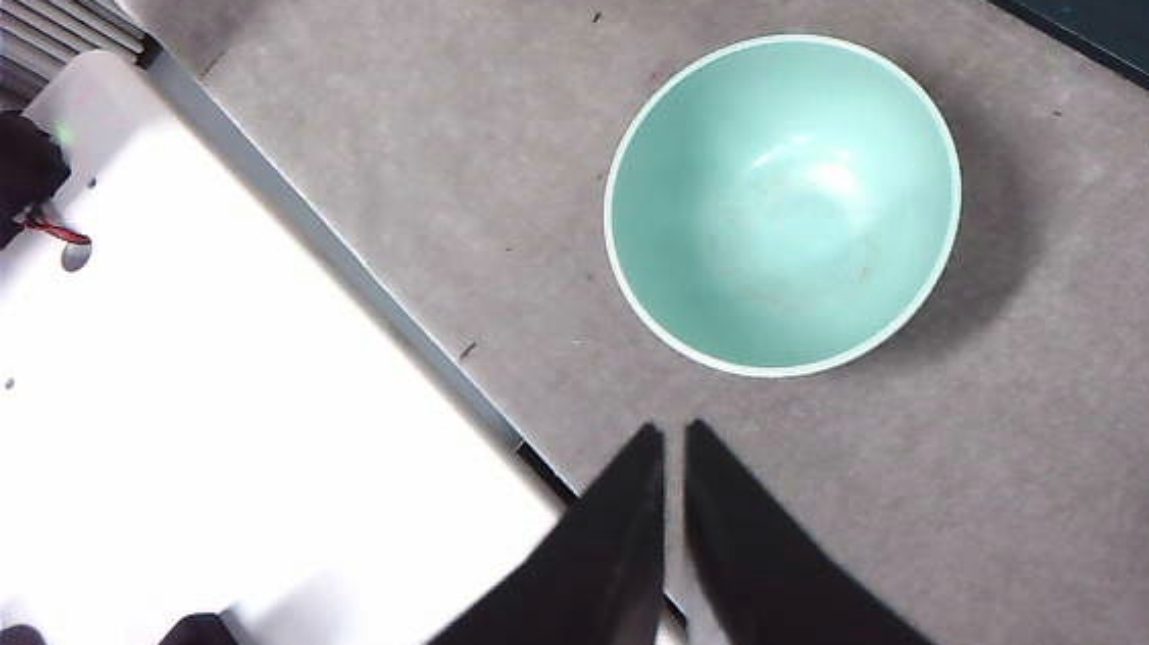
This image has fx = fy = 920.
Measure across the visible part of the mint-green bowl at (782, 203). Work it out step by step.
True size ≈ 12.1 cm
Edge pixels: (605, 206), (960, 206)
Size in pixels = 960 − 605 = 355 px
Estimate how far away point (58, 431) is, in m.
0.439
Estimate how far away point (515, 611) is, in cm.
7.8
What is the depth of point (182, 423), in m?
0.419
